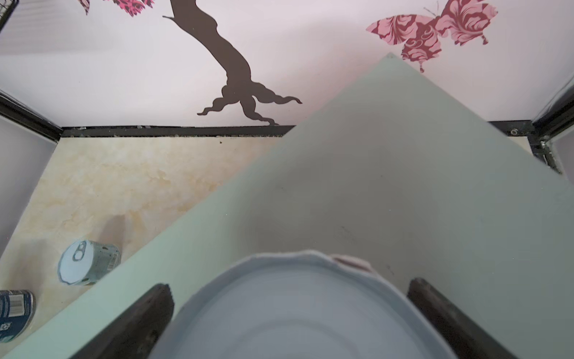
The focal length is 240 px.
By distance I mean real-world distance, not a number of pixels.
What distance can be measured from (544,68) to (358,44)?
1.039 ft

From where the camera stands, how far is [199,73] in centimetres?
46.5

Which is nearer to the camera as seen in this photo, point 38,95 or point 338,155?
point 338,155

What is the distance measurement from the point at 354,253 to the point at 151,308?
8.3cm

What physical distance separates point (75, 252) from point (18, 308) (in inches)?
6.04

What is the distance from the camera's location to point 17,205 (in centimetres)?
63.8

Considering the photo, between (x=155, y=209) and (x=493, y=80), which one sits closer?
(x=493, y=80)

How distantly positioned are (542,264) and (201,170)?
1.784ft

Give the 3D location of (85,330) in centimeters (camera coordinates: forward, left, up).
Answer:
(13.0, 10.0, -7.0)

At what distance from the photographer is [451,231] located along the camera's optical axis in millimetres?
113

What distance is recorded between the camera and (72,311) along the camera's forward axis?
0.439 feet

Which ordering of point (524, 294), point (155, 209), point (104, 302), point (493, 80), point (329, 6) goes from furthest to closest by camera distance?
point (155, 209) > point (493, 80) > point (329, 6) > point (104, 302) > point (524, 294)

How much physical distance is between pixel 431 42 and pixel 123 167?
2.252ft

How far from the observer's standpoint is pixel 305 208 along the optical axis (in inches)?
4.99

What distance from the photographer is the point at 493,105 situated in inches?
18.43

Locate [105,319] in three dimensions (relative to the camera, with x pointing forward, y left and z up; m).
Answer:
(0.130, 0.091, -0.065)

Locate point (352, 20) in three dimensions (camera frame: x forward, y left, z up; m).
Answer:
(0.344, -0.099, 0.224)

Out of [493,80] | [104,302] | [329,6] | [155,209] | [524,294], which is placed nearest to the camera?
[524,294]

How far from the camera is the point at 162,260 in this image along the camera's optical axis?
134 millimetres

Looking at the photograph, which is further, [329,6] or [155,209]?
[155,209]

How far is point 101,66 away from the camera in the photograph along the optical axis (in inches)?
18.33

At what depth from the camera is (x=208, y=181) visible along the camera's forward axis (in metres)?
0.543

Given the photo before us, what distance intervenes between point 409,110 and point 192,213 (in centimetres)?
13.4
